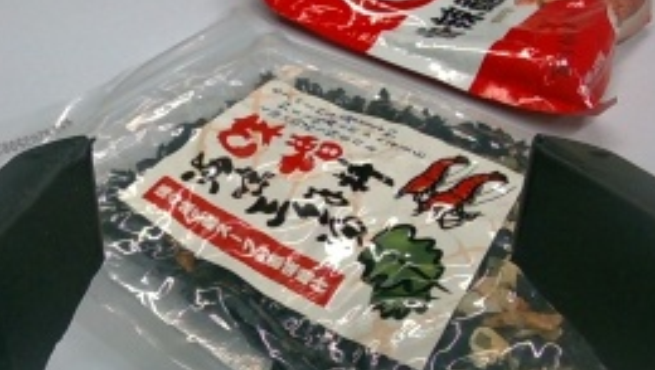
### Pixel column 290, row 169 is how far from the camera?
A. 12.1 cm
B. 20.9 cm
B

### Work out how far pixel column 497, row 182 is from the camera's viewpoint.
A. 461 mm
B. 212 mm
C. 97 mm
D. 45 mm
B

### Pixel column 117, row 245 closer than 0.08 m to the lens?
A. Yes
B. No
B

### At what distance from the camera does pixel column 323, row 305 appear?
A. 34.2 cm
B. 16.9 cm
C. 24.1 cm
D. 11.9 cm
B

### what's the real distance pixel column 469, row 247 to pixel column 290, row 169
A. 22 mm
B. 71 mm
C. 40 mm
B

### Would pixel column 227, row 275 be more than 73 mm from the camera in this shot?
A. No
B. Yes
B

